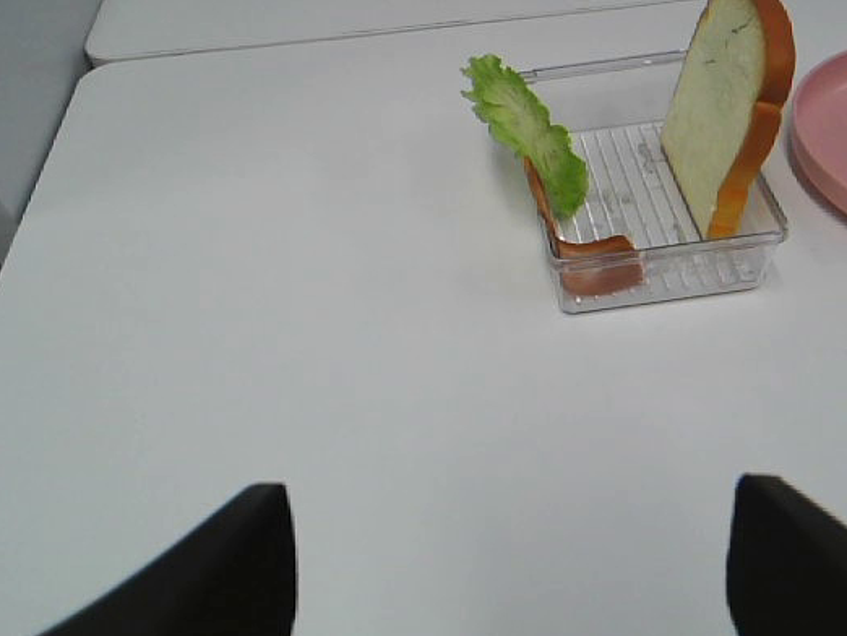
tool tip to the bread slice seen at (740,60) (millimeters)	386
